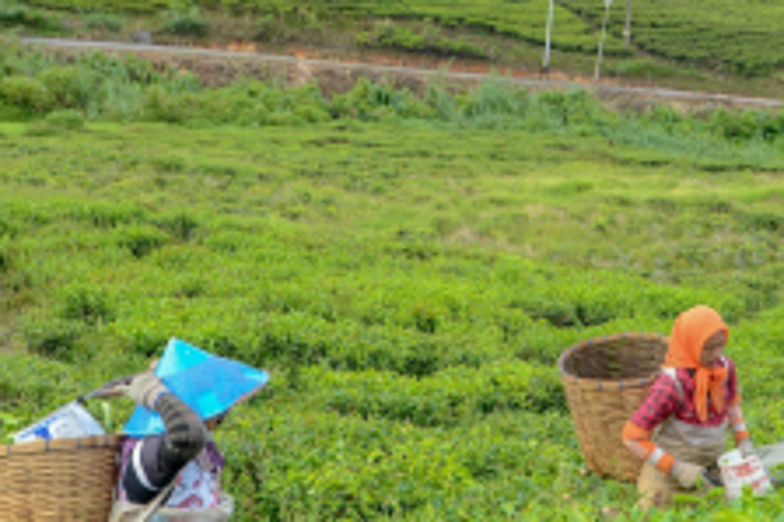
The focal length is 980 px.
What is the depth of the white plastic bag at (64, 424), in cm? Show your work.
Edges: (12, 437), (104, 429)
Real size: about 36.9 cm
Size in pixels = sqrt((104 - 12)^2 + (437 - 429)^2) = 92 px
Depth = focal length * real size / size in pixels = 980 * 36.9 / 92 = 393.1 cm
